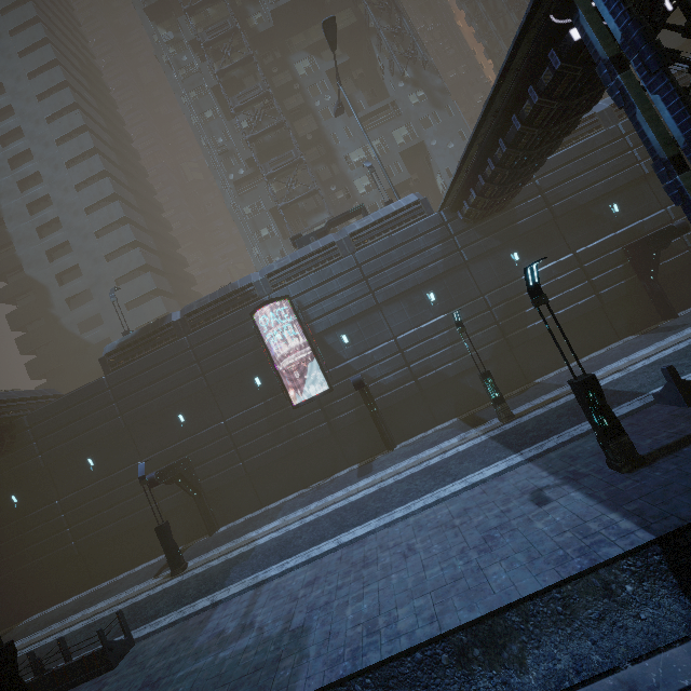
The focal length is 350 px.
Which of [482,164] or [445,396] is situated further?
[445,396]

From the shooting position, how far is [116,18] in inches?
3095

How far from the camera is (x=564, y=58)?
10.1m

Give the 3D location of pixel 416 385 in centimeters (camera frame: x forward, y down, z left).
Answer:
(2116, 248, -433)

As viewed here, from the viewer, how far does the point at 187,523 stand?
21.8 meters

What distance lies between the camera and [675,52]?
7969 mm

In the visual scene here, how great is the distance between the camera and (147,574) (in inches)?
751

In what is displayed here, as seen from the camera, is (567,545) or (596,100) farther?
(596,100)

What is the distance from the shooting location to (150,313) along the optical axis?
123ft

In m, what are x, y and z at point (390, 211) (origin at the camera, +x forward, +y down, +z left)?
(22.42, -8.72, -2.91)

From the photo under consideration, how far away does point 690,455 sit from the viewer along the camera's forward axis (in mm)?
8102

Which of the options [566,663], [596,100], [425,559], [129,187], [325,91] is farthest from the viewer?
[129,187]

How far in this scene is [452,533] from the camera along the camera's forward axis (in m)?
9.46

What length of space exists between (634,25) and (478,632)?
1354 centimetres

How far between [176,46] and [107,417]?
42.3m

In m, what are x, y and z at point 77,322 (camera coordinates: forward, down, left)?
(38.09, -2.56, 29.58)

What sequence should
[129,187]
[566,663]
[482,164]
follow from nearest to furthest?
[566,663], [482,164], [129,187]

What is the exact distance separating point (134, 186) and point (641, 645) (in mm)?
56200

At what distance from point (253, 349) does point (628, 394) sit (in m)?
18.9

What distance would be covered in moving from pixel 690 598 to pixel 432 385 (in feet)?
50.6

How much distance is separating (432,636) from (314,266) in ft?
64.5

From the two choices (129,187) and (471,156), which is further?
(129,187)

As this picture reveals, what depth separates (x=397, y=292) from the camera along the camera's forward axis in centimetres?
2155
